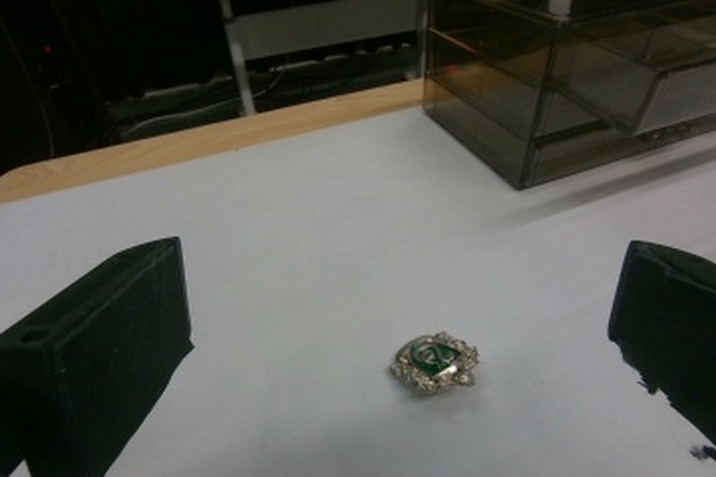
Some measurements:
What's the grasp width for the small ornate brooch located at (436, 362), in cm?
Width-wise, the small ornate brooch located at (436, 362) comes in at 3.7 cm.
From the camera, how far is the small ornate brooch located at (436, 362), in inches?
The z-distance from the camera to the small ornate brooch located at (436, 362) is 7.4 in.
